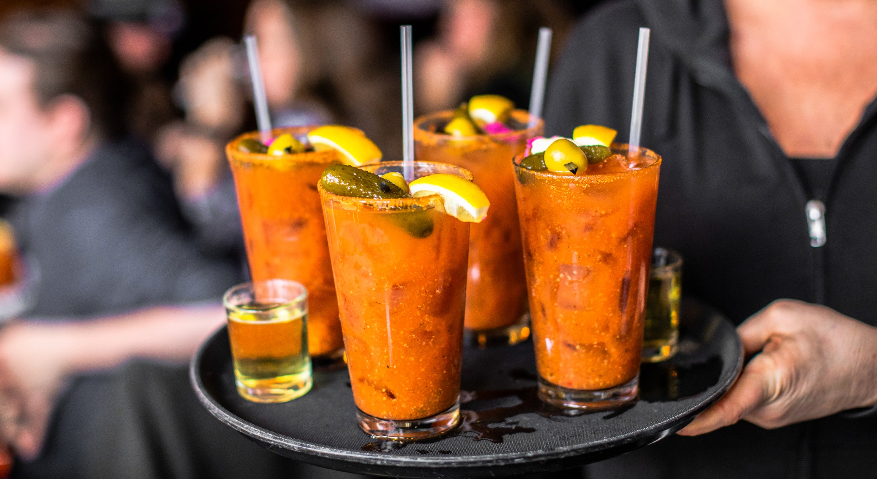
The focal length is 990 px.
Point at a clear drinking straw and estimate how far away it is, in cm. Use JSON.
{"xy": [408, 107], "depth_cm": 61.4}
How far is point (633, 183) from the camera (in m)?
0.59
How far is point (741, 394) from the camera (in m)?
0.65
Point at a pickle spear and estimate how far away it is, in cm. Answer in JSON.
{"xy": [376, 191], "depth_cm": 56.1}
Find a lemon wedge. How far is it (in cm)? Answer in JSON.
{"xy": [454, 195], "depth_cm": 55.8}
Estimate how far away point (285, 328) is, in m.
0.66
